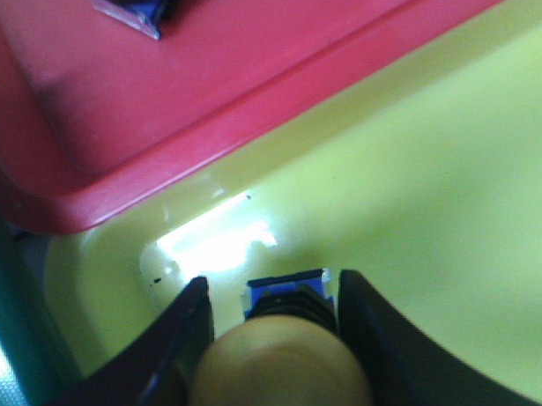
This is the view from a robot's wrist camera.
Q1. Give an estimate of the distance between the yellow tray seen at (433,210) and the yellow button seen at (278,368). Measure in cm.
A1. Roughly 11.8 centimetres in a straight line.

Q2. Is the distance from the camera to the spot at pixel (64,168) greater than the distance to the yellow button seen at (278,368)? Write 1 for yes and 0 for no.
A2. 1

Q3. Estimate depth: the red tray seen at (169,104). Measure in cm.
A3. Estimated at 18.5 centimetres.

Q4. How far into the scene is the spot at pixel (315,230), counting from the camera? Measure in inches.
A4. Its depth is about 7.1 inches.

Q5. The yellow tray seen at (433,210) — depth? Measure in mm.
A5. Roughly 177 millimetres.

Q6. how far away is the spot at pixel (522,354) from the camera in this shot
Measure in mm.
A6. 173 millimetres, roughly.

